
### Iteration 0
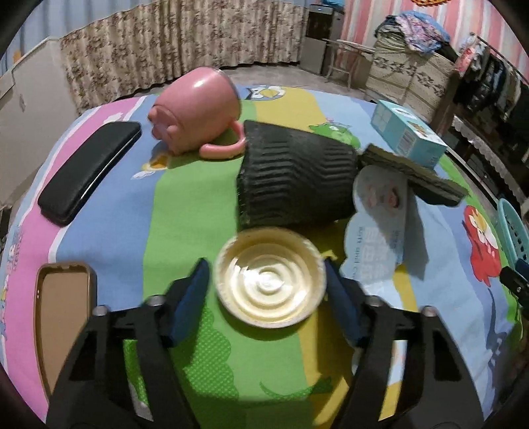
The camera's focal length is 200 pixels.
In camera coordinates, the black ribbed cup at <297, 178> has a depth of 4.0 in.

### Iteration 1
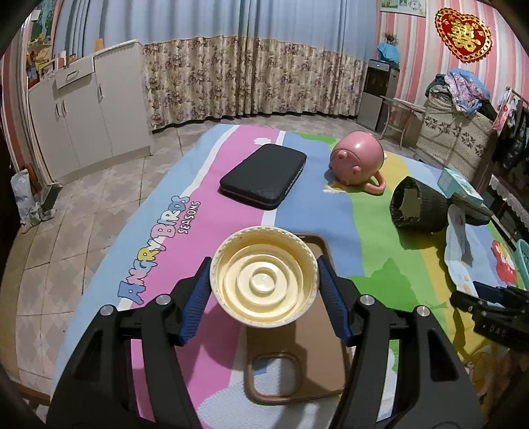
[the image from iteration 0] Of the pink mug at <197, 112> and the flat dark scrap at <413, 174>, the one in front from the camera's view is the flat dark scrap.
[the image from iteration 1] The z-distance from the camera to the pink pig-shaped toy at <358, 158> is 10.2 in.

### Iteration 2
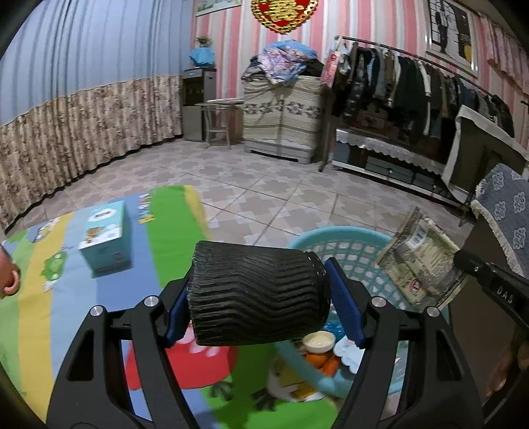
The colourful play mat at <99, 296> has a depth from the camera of 7.0 in.
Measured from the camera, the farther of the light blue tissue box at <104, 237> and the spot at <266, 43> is the spot at <266, 43>.
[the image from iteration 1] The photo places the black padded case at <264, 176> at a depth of 10.5 in.
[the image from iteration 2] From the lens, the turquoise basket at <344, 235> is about 11.8 in away.
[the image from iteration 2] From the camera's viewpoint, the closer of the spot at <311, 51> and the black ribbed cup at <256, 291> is the black ribbed cup at <256, 291>.
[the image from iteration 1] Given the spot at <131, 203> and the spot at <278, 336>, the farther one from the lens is the spot at <131, 203>.
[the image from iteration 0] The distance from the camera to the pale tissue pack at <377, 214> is 4.6 in.
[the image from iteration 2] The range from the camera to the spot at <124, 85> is 64.8 in.
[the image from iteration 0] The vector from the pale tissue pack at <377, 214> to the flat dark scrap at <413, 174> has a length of 1.5 in.
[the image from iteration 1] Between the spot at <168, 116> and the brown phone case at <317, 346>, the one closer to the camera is the brown phone case at <317, 346>.
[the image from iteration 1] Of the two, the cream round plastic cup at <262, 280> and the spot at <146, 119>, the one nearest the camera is the cream round plastic cup at <262, 280>.
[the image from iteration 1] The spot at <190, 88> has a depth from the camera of 67.4 in.
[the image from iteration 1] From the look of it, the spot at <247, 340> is 4.9 in from the camera.
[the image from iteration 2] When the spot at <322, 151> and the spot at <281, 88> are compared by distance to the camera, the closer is the spot at <281, 88>.
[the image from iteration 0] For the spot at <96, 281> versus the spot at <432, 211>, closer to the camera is the spot at <96, 281>.
